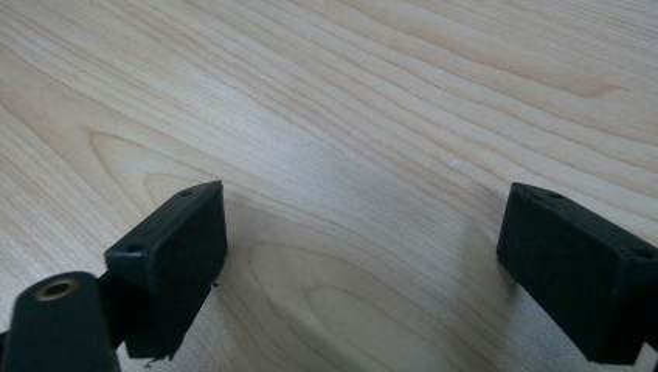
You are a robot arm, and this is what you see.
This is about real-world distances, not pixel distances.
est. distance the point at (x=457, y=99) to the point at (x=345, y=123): 4.4 centimeters.
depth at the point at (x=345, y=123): 12.4 centimeters.
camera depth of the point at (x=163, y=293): 6.2 centimeters.
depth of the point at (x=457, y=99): 12.9 centimeters.
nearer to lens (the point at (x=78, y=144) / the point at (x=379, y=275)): The point at (x=379, y=275).
